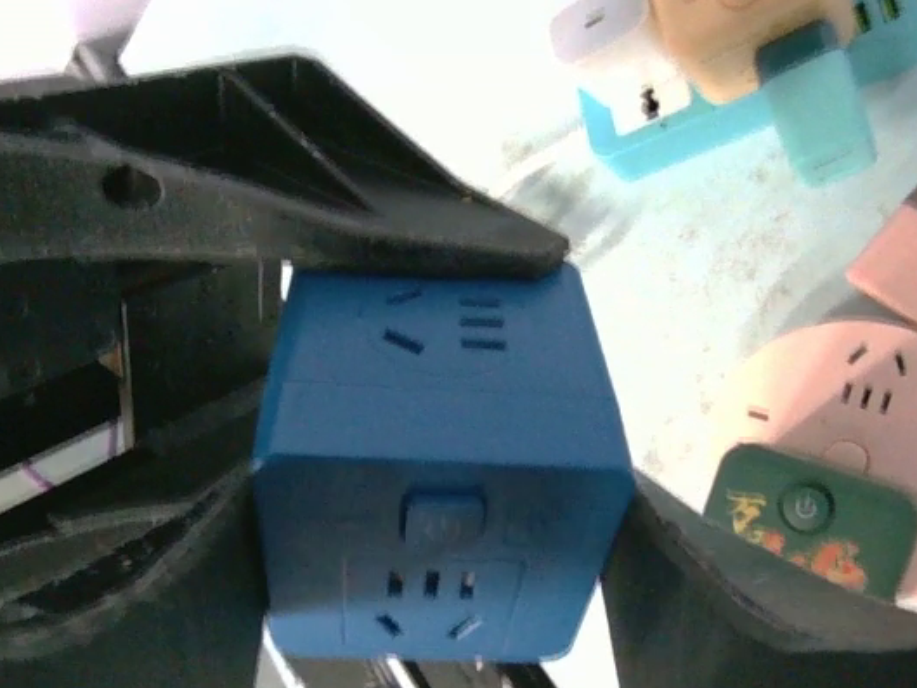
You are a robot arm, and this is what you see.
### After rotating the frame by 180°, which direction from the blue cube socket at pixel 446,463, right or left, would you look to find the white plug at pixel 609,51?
left

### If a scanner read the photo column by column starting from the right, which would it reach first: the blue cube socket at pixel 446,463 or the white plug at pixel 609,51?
the white plug

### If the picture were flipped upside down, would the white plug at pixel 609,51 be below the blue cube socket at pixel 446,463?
yes

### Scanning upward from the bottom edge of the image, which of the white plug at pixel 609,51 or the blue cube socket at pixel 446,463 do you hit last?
the white plug

